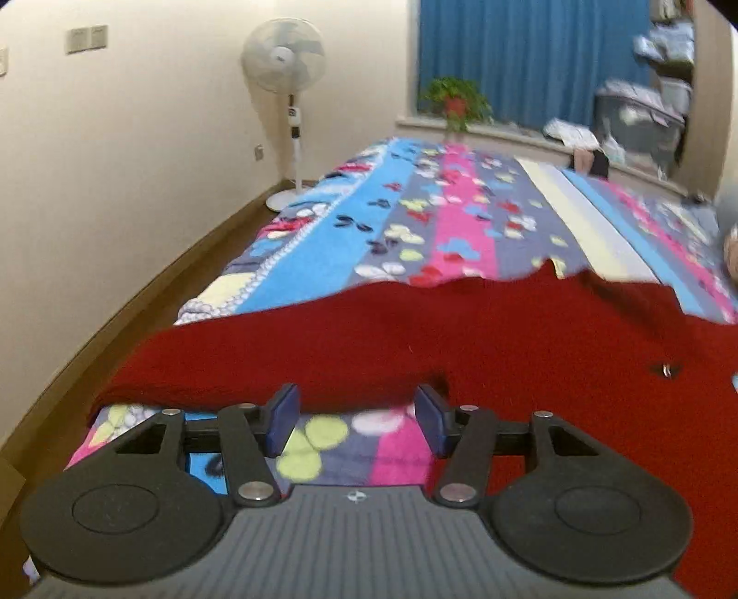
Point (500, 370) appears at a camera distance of 0.3 m.
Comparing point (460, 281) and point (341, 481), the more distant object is point (460, 281).
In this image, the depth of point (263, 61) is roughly 1.4 m.
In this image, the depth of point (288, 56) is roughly 1.3 m.
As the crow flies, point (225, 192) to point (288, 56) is 0.8 m.
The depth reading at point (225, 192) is 1.6 m.
